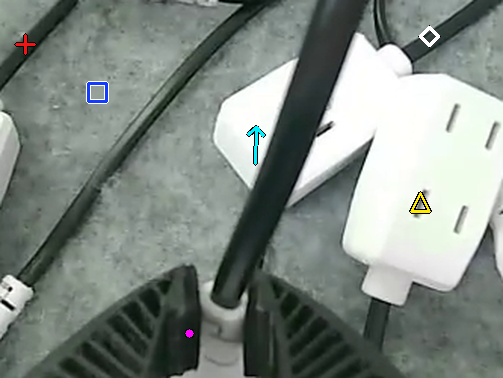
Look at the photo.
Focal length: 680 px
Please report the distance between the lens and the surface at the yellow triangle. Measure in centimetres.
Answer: Looks like 16.8 cm.
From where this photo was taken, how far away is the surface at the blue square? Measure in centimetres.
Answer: 21.0 cm, roughly.
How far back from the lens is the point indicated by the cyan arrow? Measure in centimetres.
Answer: It's about 17.0 cm away.
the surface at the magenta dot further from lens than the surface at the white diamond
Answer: No.
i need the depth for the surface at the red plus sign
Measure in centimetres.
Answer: About 21.3 cm.
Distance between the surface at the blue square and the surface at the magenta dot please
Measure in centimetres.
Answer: About 11.0 cm.
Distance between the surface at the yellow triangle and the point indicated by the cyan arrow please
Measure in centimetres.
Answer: Roughly 4.5 cm in a straight line.
